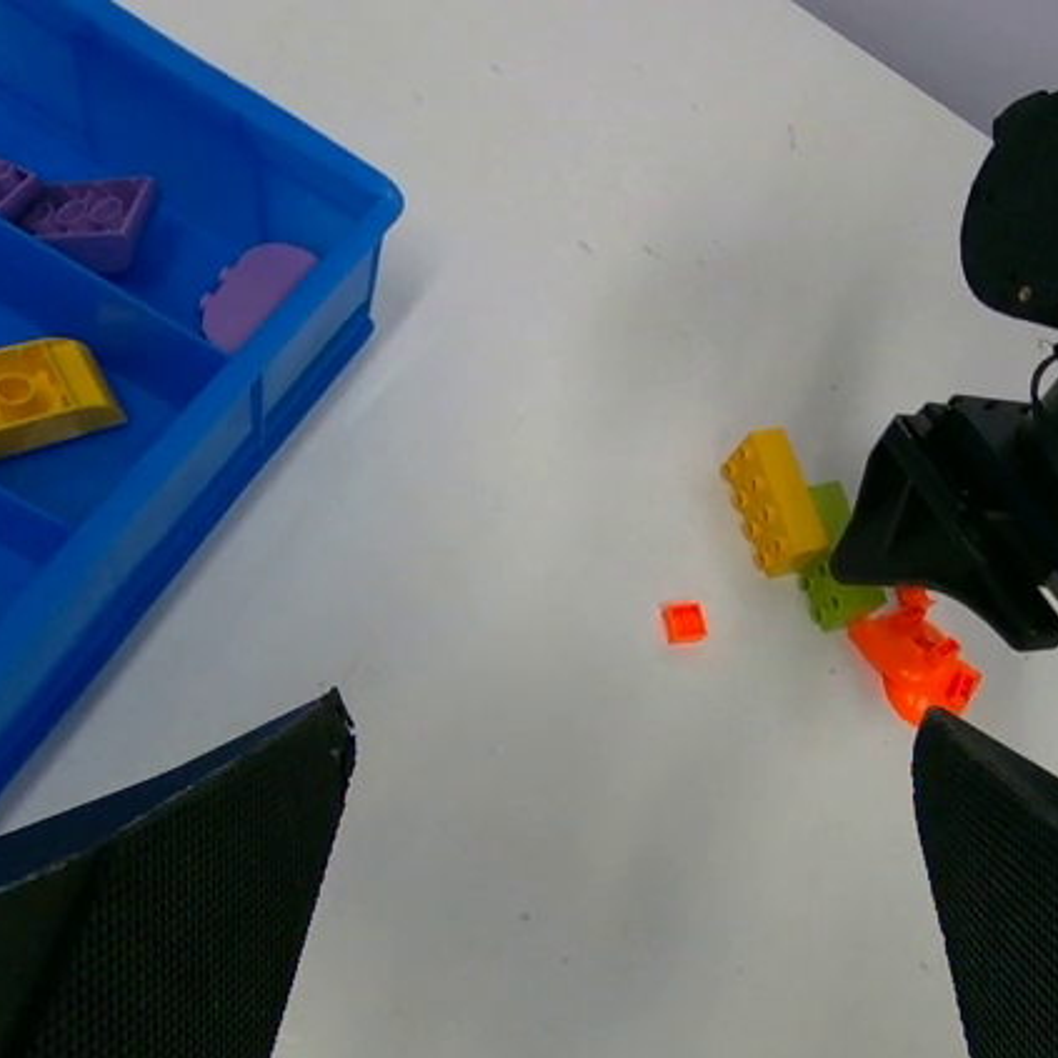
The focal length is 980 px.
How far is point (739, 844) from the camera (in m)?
0.42
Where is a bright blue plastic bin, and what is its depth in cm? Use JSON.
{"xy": [356, 238], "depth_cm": 35.7}
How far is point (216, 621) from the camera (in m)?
0.37
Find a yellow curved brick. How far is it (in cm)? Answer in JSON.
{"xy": [16, 398], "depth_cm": 35.9}
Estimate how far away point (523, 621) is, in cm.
41.8
